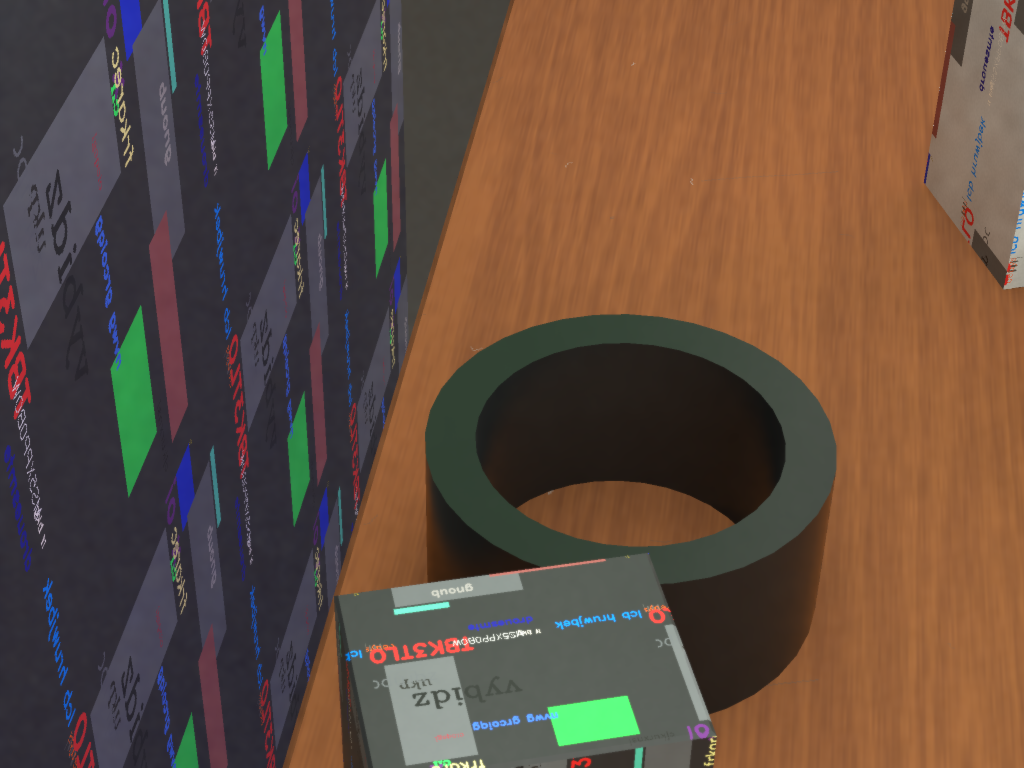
Question: Relative to the camera, is the point at (x=928, y=234) farther off than the point at (x=184, y=362)?
Answer: nope

Question: Say the depth of the point at (x=785, y=151). Answer in a sentence.
Answer: The point at (x=785, y=151) sits about 69.4 centimeters away.

Question: Tell me: the point at (x=557, y=695) or the point at (x=510, y=451), which is nearer the camera? Tell me briefly.
Answer: Looks like the point at (x=557, y=695).

Question: Not the pixel distance, the real one: how far is the point at (x=510, y=451) from the point at (x=557, y=695)? Answer in a sentence.
Answer: My estimate is 14.7 centimeters.

Question: How far is the point at (x=808, y=546) from me, looking through this camera? Answer in a sentence.
Answer: It's roughly 48.9 centimeters from the lens.

Question: What's the camera's distance to the point at (x=470, y=570)? Answer in a sentence.
Answer: The camera is 48.9 centimeters from the point at (x=470, y=570).

